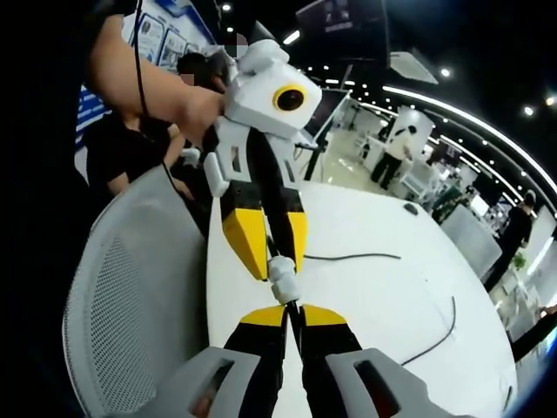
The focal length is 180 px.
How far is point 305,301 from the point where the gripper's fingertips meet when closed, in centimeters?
21.1

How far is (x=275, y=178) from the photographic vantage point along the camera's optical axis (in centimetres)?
15.6

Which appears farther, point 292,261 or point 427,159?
point 427,159

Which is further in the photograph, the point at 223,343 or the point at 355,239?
the point at 355,239

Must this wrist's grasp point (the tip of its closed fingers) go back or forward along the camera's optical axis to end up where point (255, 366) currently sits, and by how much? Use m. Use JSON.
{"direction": "back", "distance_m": 0.081}

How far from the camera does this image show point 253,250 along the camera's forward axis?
0.370 feet

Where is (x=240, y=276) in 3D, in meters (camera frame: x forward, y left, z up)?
(0.316, 0.084, -0.109)

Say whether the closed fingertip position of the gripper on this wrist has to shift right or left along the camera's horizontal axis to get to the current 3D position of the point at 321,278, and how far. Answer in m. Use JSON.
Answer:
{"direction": "right", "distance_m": 0.069}

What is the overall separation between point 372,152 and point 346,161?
669 mm

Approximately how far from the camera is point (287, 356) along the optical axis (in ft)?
0.726

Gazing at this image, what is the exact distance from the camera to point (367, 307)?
0.328 meters

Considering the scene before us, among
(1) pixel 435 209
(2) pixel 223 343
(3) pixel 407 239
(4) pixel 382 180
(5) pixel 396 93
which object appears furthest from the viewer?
(5) pixel 396 93

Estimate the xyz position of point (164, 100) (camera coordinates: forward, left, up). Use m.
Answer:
(0.153, 0.149, 0.141)

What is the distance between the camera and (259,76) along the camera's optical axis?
0.106 meters

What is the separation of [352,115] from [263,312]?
6339 mm

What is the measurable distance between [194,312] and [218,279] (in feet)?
0.247

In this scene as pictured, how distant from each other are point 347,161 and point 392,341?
173.98 inches

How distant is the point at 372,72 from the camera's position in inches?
138.28

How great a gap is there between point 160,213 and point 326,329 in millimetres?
299

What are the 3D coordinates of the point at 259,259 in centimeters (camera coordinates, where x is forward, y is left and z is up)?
(11.4, 1.7, -2.8)

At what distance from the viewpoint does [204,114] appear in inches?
5.94

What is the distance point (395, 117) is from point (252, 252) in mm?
6501

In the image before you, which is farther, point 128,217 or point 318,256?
point 318,256

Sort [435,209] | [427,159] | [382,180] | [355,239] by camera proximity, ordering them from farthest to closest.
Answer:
[382,180]
[427,159]
[435,209]
[355,239]

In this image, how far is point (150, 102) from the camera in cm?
15.2

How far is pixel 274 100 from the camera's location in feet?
0.401

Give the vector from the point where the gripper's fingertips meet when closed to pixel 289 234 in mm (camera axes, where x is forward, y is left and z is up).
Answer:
(15, 2, 48)
